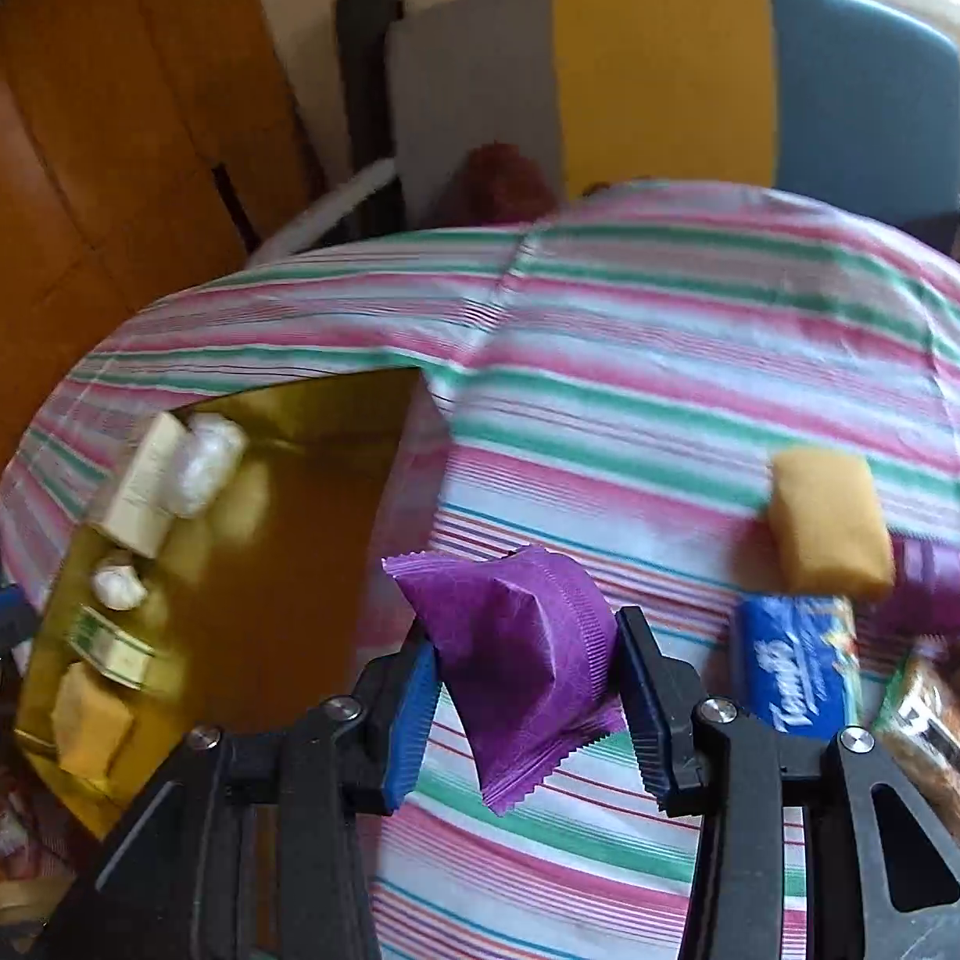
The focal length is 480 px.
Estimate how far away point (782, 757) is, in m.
0.07
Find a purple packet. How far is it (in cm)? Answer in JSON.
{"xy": [521, 629], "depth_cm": 9.8}
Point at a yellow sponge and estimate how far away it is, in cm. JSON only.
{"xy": [825, 513], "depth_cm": 18.5}
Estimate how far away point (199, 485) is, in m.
0.25
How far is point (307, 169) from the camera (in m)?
1.12
